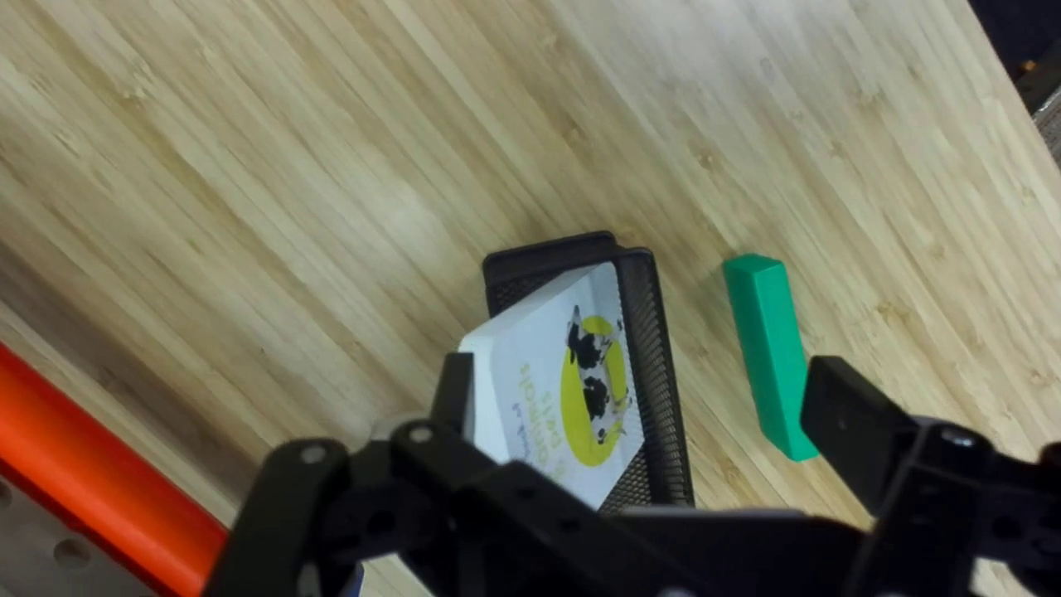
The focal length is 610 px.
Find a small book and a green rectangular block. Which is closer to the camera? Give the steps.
Small book: pixel (554, 419), depth ~ 21.0 cm
Green rectangular block: pixel (757, 279), depth ~ 24.8 cm
Depths: 21.0 < 24.8
Closer: small book
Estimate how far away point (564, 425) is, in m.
0.217
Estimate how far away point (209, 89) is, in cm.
23.3
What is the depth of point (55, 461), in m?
0.194
